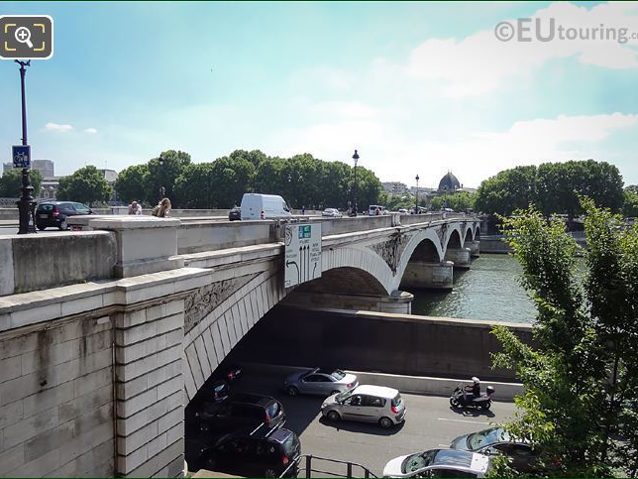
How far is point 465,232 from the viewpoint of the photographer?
7853 centimetres

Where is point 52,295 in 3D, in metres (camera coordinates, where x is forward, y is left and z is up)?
(6.20, 3.22, -0.67)

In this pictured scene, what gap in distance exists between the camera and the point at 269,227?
1463cm

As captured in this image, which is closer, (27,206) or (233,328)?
(27,206)

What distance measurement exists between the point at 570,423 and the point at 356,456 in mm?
8091

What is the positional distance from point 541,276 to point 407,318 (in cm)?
1394

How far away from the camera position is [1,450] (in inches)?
222

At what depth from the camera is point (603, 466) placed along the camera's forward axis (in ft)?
21.9

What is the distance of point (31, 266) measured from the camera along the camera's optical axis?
20.5ft

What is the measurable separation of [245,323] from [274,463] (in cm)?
335

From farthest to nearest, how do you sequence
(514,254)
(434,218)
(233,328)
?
1. (434,218)
2. (233,328)
3. (514,254)

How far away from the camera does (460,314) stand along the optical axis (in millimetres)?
37681

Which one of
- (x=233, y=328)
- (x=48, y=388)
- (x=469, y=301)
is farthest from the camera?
(x=469, y=301)

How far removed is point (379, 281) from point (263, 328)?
7.90 m

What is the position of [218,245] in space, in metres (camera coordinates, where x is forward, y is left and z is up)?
(11.66, 2.29, -0.14)

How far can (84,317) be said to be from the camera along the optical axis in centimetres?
668

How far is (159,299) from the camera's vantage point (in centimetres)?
795

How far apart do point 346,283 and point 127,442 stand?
21.6 metres

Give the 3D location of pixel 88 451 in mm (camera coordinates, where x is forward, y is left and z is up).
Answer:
(6860, 3075, -2833)

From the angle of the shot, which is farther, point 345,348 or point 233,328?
point 345,348

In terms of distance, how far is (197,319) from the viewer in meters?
10.1

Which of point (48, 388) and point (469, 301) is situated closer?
point (48, 388)

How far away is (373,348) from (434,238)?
2878cm
